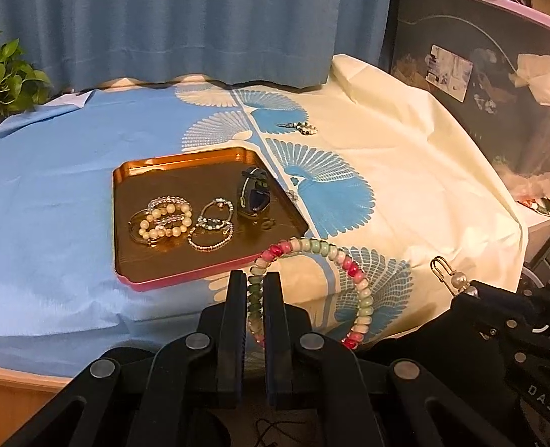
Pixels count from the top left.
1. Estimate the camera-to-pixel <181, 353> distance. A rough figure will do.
7 centimetres
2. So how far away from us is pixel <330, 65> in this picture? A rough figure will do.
86 centimetres
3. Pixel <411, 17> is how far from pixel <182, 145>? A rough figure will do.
77 centimetres
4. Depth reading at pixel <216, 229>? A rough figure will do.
42 centimetres
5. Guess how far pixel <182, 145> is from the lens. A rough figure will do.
56 centimetres
